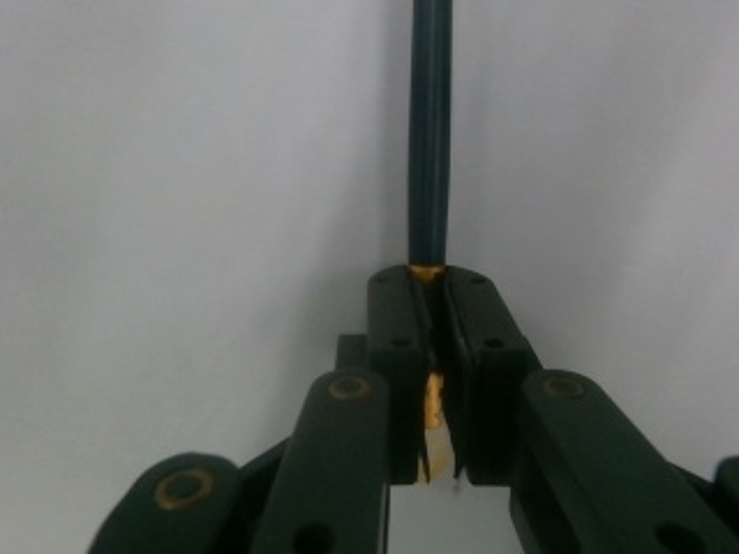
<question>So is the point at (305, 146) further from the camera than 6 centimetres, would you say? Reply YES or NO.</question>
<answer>YES</answer>
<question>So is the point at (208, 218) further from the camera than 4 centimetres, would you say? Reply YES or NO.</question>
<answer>YES</answer>
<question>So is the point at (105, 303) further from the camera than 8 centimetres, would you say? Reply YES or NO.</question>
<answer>YES</answer>
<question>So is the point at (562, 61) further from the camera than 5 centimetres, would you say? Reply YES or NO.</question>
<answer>YES</answer>
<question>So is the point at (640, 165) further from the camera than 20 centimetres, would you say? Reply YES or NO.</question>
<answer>NO</answer>
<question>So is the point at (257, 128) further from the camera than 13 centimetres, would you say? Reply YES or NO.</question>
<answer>NO</answer>
